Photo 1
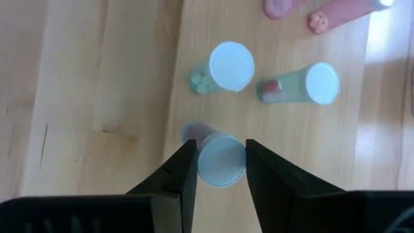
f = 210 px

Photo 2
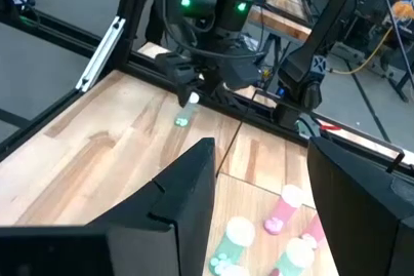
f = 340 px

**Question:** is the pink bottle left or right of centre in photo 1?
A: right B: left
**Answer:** A: right

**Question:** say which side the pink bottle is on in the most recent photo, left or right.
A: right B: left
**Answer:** A: right

